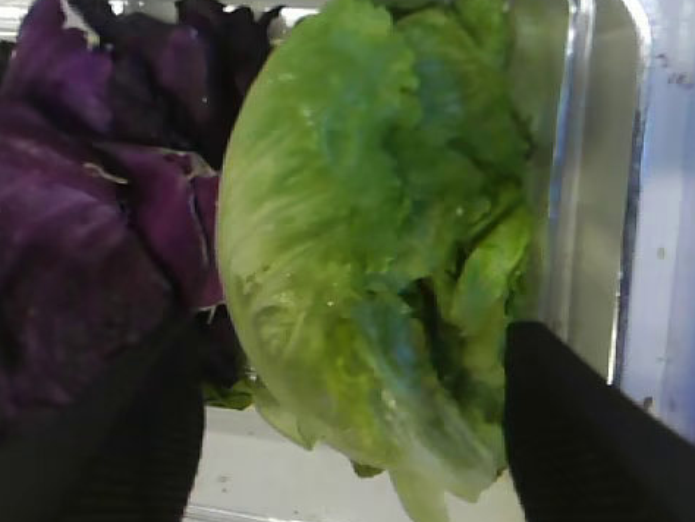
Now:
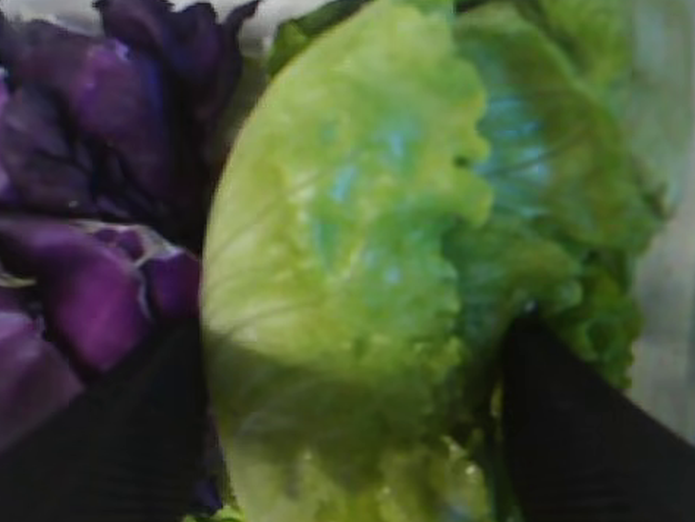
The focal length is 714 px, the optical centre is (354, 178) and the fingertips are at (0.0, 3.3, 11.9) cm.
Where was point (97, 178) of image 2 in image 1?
[170, 119]
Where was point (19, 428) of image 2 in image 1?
[106, 292]
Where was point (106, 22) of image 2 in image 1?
[181, 16]
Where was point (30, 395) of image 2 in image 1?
[114, 267]
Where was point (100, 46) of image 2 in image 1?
[179, 29]
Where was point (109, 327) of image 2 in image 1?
[169, 222]
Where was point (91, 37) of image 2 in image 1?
[173, 24]
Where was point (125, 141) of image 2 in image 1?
[189, 95]
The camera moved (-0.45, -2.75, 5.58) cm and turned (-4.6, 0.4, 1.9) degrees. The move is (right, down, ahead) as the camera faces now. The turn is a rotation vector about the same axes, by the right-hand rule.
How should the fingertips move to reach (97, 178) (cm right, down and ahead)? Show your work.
Same point in image 1: (170, 119)
Lens distortion: small
Without the rotation = (170, 119) rotated by (4.6, -0.4, -1.9) degrees = (160, 67)
Shift in y = 67 - 178 = -111 px
Pixels from centre = 67 - 178 = -111 px
Depth = (focal length * move down - pixels from centre * move ahead) / shift = (714 * (-2.75) - (-111) * 5.58) / (-111) = (-1963.5 - (-619.38)) / (-111) = -1344.12 / (-111) = 12.1 cm
Right of the camera = (x - centre x) * depth / focal length = (97 - 354) * 12.1 / 714 = -4.4 cm
Down from the camera = (y - centre y) * depth / focal length = (178 - 178) * 12.1 / 714 = 0.0 cm
Offset = (right, down, depth) - fingertips = (-4.4, 0.0, 12.1) - (0.0, 3.3, 11.9) = (-4.4, -3.3, 0.2) cm
Would the fingertips close on that exact spot? no
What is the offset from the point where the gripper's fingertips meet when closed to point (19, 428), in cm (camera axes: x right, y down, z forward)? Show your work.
Same point in image 1: (106, 292)
Lens distortion: small
Without the rotation = (106, 292) rotated by (4.6, -0.4, -1.9) degrees = (106, 242)
Shift in y = 242 - 428 = -186 px
Pixels from centre = 242 - 178 = 64 px
Depth = (focal length * move down - pixels from centre * move ahead) / shift = (714 * (-2.75) - 64 * 5.58) / (-186) = (-1963.5 - 357.12) / (-186) = -2320.62 / (-186) = 12.5 cm
Right of the camera = (x - centre x) * depth / focal length = (19 - 354) * 12.5 / 714 = -5.9 cm
Down from the camera = (y - centre y) * depth / focal length = (428 - 178) * 12.5 / 714 = 4.4 cm
Offset = (right, down, depth) - fingertips = (-5.9, 4.4, 12.5) - (0.0, 3.3, 11.9) = (-5.9, 1.1, 0.6) cm
Would the fingertips close on that exact spot? no
